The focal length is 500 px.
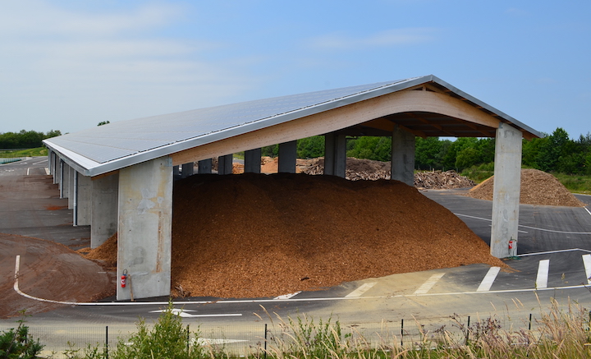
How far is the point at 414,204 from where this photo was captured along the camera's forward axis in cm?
2100

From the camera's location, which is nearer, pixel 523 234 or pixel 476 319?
pixel 476 319

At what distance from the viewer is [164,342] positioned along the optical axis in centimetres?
733

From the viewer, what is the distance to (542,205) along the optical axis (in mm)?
40719

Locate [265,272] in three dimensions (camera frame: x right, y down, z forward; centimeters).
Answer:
(-89, 276, 1501)

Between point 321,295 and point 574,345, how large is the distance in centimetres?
801

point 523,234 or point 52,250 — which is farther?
point 523,234

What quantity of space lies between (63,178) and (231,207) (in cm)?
2420

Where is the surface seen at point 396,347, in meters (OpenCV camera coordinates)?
(1.37, 2.28, 6.82)

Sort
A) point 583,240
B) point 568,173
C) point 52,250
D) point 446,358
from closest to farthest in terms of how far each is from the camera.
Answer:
point 446,358 → point 52,250 → point 583,240 → point 568,173

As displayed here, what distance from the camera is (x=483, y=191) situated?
45781 millimetres

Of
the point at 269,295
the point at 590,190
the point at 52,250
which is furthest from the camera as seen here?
the point at 590,190

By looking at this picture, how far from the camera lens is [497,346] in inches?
274

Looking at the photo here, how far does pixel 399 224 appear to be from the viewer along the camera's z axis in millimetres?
19312

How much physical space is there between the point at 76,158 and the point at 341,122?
940 cm

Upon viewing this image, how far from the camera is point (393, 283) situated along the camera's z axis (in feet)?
51.0

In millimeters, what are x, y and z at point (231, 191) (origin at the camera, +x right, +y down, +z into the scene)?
(-2331, 416, 18219)

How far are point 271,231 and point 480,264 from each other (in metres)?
7.92

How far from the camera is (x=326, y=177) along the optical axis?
23.6 meters

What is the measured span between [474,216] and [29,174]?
4631 centimetres

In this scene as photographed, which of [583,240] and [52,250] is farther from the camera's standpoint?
[583,240]

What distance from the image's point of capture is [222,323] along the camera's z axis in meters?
11.7

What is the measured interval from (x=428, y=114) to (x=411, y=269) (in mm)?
7518
